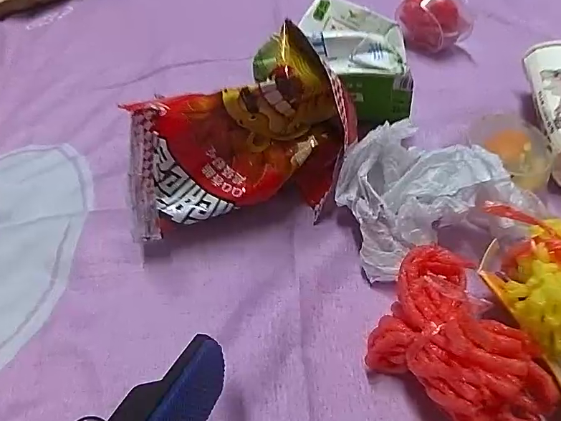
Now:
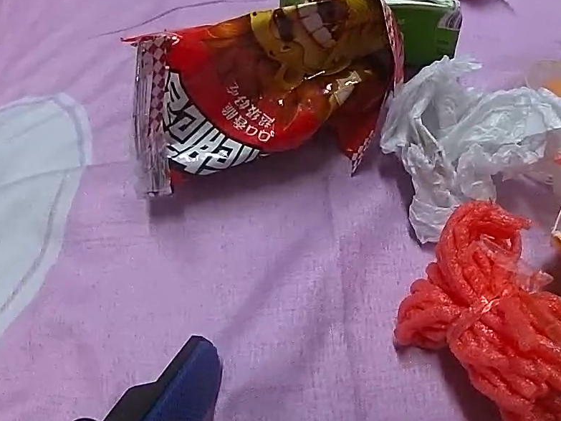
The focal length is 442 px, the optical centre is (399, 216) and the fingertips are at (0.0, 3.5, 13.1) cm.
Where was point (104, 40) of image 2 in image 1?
[103, 93]
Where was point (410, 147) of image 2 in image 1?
[358, 201]
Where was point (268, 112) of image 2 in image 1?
[240, 172]
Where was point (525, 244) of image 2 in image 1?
[469, 278]
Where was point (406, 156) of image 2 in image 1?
[355, 209]
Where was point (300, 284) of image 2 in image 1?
[266, 315]
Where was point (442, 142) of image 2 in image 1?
[385, 196]
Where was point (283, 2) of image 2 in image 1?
[254, 72]
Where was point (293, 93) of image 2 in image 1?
[261, 155]
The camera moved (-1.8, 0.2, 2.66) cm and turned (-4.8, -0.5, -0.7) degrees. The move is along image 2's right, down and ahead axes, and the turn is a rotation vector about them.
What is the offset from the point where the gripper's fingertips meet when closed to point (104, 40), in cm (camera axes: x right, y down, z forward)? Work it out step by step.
Same point in image 1: (103, 93)
Lens distortion: too large to triangulate
Depth ~ 20.9 cm
Right of the camera ~ -18.0 cm
Down from the camera ~ -10.7 cm
From the fingertips = (right, down, depth) - fingertips = (-18.0, -10.7, 20.9) - (0.0, 3.5, 13.1) = (-18.0, -14.2, 7.8) cm
Is that point where the fingertips would close? no
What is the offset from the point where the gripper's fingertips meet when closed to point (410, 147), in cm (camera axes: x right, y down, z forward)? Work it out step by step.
Same point in image 1: (358, 201)
Lens distortion: small
With the camera's turn undone = (358, 201) rotated by (4.8, 0.5, 0.7) degrees = (362, 163)
Shift in x = 362 - 410 = -48 px
Pixels from centre = 362 - 399 = -37 px
Depth = (focal length * move right - pixels from centre * move ahead) / shift = (442 * (-1.8) - (-37) * 2.66) / (-48) = (-795.6 - (-98.42)) / (-48) = -697.18 / (-48) = 14.5 cm
Right of the camera = (x - centre x) * depth / focal length = (410 - 399) * 14.5 / 442 = 0.4 cm
Down from the camera = (y - centre y) * depth / focal length = (147 - 216) * 14.5 / 442 = -2.3 cm
From the fingertips = (right, down, depth) - fingertips = (0.4, -2.3, 14.5) - (0.0, 3.5, 13.1) = (0.4, -5.8, 1.4) cm
Is that point where the fingertips would close? no
